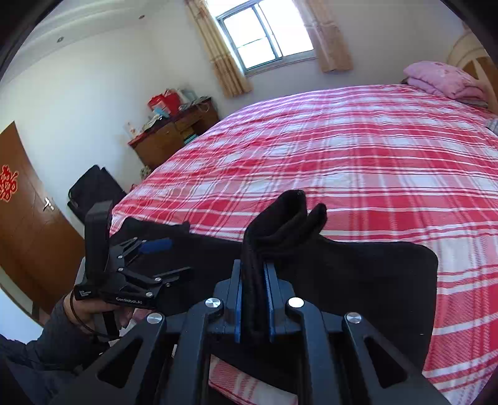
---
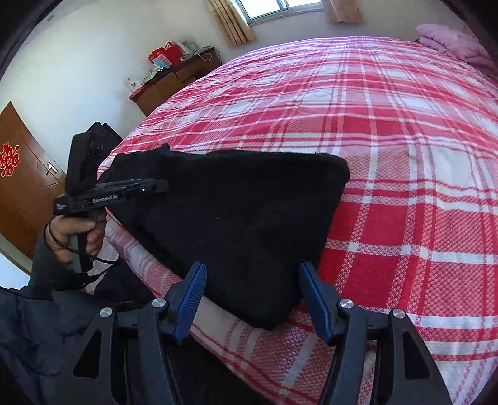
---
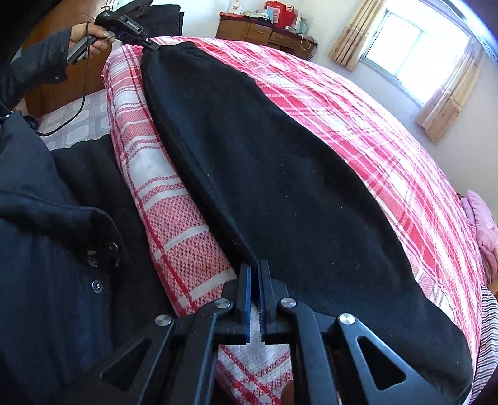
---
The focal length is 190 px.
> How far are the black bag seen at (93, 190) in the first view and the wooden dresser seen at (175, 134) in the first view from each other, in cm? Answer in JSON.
{"answer_cm": 114.0}
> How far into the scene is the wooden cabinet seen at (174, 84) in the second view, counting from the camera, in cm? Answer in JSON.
{"answer_cm": 163.4}
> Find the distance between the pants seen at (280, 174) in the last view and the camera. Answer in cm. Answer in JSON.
{"answer_cm": 16.8}
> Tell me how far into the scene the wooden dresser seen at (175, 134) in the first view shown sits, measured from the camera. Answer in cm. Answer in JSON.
{"answer_cm": 193.8}
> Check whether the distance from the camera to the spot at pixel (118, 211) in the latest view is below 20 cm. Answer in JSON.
{"answer": true}
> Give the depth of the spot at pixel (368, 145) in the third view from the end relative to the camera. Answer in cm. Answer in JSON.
{"answer_cm": 35.8}
